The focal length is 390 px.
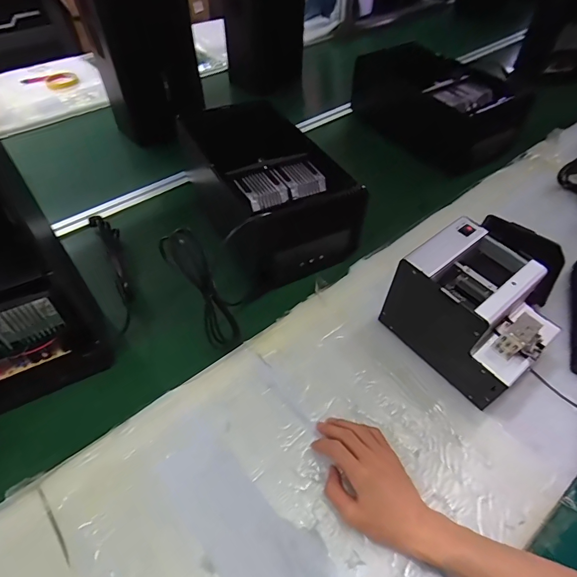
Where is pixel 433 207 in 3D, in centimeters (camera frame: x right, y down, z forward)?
(27.2, -15.2, 73.0)

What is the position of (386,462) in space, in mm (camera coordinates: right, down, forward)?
(107, 189, 425)

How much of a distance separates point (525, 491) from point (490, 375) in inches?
5.37

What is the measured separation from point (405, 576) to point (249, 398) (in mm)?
252

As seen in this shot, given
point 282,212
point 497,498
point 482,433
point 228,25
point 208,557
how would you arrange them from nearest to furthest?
point 208,557, point 497,498, point 482,433, point 282,212, point 228,25

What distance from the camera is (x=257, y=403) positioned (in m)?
0.51

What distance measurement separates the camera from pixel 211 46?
1.46 m

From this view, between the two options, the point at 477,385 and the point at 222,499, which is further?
the point at 477,385

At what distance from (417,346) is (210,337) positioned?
288 millimetres

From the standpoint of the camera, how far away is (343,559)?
15.82 inches

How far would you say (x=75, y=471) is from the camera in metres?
0.45

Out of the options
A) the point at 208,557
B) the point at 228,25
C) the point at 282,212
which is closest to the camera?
the point at 208,557

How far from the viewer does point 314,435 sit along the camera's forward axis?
475 mm

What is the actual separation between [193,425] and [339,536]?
206mm

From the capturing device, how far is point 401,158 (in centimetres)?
78.6

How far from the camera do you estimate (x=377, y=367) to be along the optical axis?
0.53m

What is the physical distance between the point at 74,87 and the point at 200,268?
0.96 m

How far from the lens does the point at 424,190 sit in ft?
2.40

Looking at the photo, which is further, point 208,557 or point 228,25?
point 228,25

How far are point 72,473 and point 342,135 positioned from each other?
82.9 centimetres

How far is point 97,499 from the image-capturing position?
432mm

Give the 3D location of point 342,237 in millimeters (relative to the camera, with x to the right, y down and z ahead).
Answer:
(88, -84, 637)

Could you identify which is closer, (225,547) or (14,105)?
(225,547)
